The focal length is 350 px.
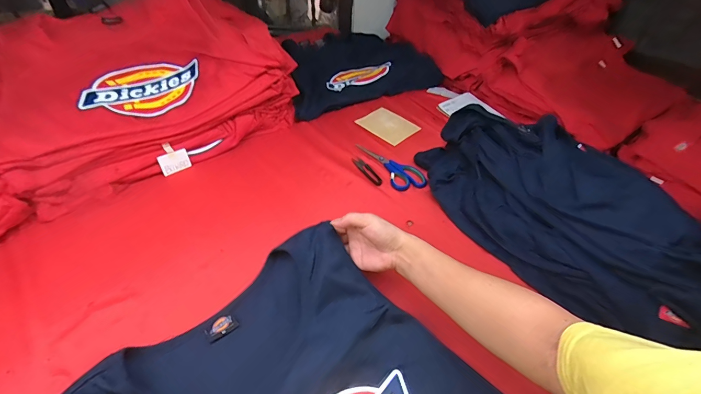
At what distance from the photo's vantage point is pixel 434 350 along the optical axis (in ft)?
1.508

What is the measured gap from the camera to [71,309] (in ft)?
1.590

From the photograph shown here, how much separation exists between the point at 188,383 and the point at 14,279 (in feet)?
1.038

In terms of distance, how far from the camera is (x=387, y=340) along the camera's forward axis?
1.503 feet

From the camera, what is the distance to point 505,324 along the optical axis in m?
0.393

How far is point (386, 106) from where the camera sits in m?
0.946

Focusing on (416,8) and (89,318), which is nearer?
(89,318)

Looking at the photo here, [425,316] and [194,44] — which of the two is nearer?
[425,316]

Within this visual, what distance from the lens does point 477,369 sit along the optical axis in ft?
1.550

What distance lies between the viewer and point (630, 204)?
540 millimetres

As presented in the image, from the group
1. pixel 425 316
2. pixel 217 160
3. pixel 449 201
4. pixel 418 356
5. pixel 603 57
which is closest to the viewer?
pixel 418 356

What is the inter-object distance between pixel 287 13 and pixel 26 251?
139.1 cm

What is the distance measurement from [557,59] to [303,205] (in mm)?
773

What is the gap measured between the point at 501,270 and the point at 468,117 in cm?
30.0

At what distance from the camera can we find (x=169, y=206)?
2.131 feet

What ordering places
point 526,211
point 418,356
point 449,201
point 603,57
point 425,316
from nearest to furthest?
point 418,356
point 425,316
point 526,211
point 449,201
point 603,57

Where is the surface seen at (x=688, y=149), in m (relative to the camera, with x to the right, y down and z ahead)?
(0.709, -0.100, 0.745)

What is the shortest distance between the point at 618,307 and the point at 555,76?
623mm

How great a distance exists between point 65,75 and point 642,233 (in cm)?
98.5

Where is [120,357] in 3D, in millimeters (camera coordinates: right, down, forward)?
(-274, 191, 422)

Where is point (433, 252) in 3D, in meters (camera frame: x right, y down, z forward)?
(0.111, 0.074, 0.473)

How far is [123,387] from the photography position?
15.91 inches

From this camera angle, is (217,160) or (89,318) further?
(217,160)
